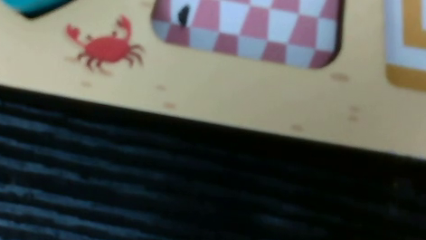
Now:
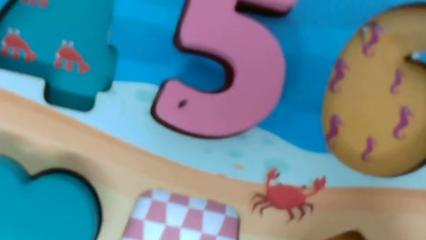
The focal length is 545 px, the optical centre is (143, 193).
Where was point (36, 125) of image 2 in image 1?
out of view
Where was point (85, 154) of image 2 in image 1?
out of view
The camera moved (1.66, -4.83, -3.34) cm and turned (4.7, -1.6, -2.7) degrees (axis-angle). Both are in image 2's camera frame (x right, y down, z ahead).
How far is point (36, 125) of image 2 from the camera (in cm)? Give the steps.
In image 1: out of view, so can't triangulate
Depth ≈ 12.2 cm
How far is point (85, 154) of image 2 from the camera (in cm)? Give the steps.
In image 1: out of view, so can't triangulate
Depth ≈ 12.3 cm
